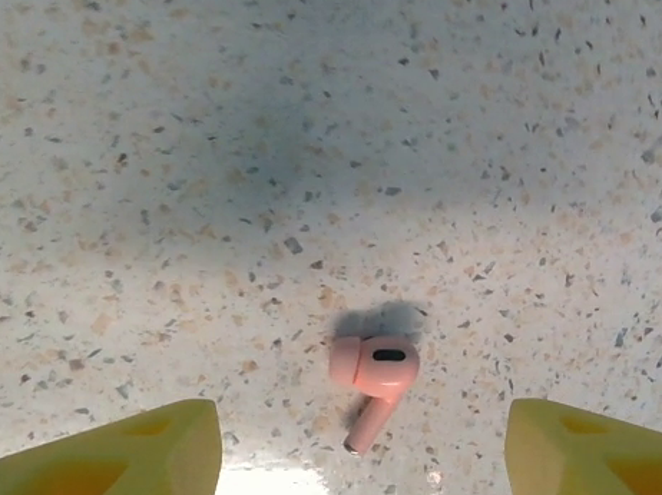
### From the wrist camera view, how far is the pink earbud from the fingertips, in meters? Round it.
Approx. 0.04 metres

